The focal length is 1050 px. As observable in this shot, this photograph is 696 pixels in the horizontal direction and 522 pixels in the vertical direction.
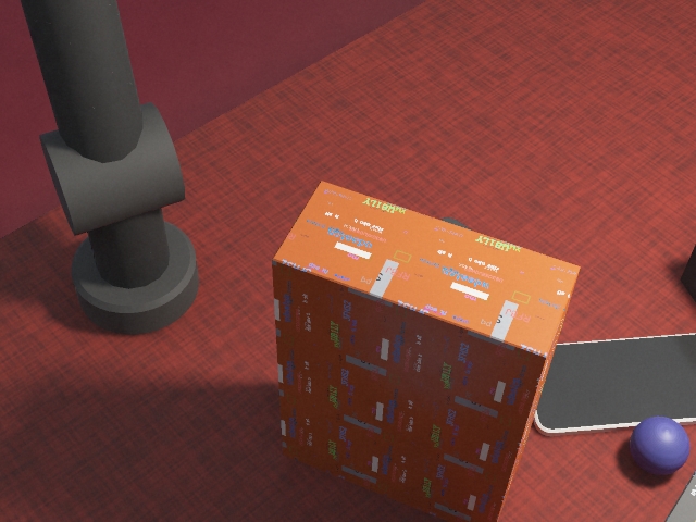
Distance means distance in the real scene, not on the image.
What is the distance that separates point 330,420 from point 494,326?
0.170 m

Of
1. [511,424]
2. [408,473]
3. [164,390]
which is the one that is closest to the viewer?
[511,424]

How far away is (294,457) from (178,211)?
251mm

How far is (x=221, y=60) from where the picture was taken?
1995 mm

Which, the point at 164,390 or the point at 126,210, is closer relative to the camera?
the point at 126,210

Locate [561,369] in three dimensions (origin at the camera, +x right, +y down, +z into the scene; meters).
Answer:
(0.157, 0.080, 0.772)

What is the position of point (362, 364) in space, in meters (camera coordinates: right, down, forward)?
(0.008, 0.060, 0.603)

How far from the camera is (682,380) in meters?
0.768

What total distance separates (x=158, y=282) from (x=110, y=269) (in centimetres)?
3.8

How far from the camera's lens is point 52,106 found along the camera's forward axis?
0.669 metres

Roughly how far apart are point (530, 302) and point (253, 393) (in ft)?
0.922

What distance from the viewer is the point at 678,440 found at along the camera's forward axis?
2.307 feet

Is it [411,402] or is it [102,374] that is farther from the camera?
[102,374]

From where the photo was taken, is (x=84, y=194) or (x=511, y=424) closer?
(x=511, y=424)

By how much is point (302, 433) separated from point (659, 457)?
0.239 m

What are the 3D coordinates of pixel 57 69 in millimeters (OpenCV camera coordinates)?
(-177, -116, 637)

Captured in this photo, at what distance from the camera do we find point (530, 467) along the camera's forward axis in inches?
28.77

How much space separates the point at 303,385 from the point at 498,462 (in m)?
0.127

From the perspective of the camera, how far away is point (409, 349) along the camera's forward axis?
572 millimetres

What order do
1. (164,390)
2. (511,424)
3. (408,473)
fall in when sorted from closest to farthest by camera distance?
1. (511,424)
2. (408,473)
3. (164,390)

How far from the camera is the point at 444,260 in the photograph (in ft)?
1.850

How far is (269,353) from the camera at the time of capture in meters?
0.785

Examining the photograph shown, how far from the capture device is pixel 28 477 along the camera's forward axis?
718 millimetres
